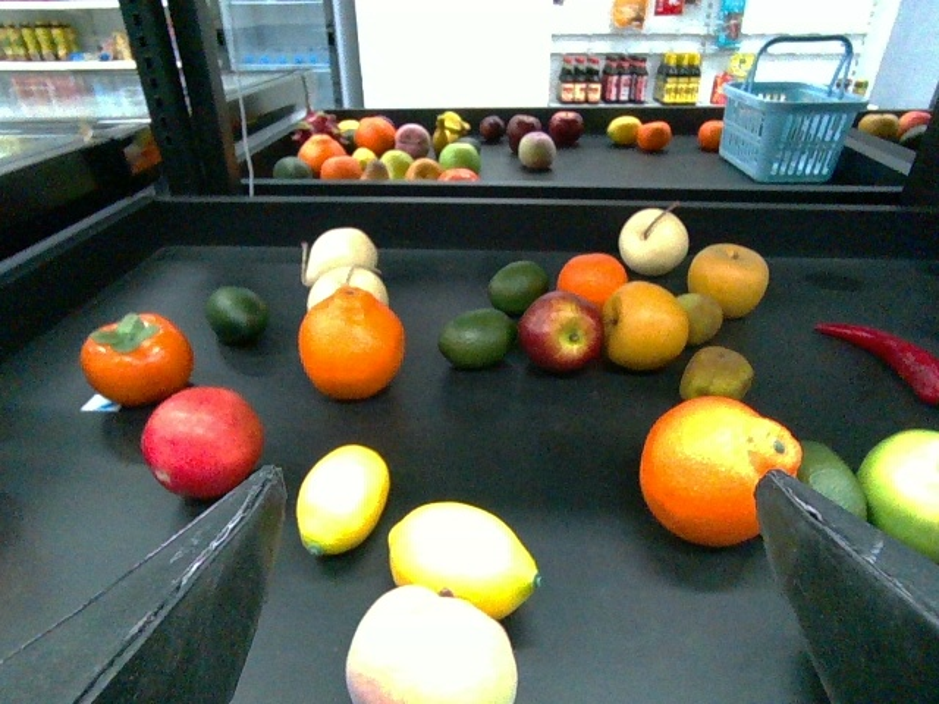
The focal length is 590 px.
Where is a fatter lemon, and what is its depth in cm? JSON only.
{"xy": [459, 558], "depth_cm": 33.7}
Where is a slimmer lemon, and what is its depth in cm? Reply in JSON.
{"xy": [342, 499], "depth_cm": 38.9}
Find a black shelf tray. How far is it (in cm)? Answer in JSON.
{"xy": [587, 426], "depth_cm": 53.0}
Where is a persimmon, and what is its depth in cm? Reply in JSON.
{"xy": [137, 358], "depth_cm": 52.3}
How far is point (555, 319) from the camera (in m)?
0.58
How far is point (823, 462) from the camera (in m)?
0.40
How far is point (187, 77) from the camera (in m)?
0.91
